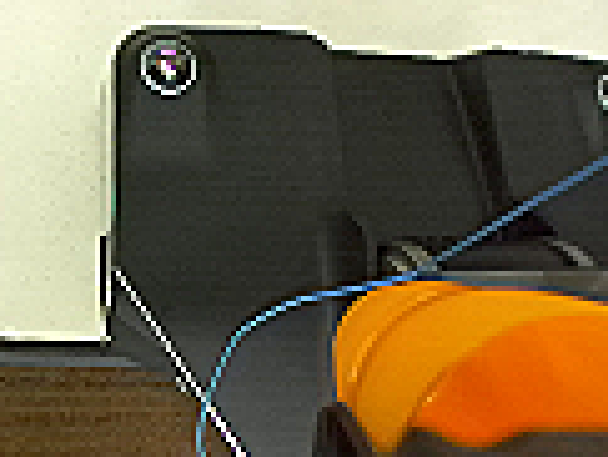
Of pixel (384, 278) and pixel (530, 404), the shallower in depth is pixel (530, 404).
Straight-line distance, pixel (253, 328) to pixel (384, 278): 118 mm.
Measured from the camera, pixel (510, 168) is 537 mm away.
